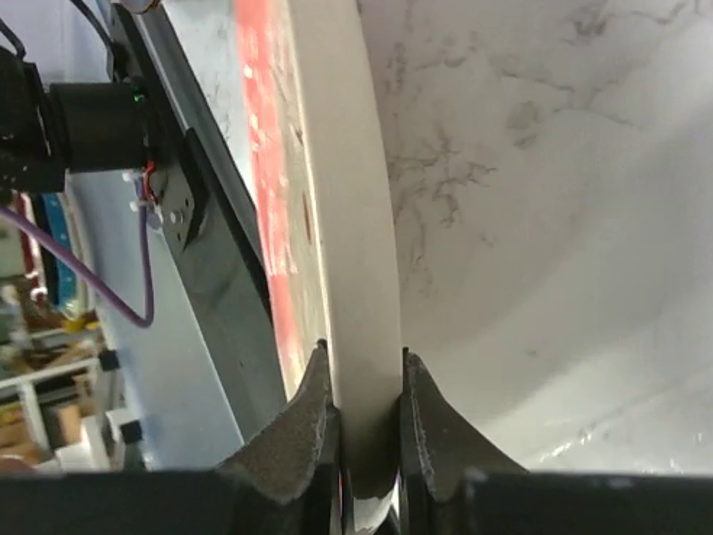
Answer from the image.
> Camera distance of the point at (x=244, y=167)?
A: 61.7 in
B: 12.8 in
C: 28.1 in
B
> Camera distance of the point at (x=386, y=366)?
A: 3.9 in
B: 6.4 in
A
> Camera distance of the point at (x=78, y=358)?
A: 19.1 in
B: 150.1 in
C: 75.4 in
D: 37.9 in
B
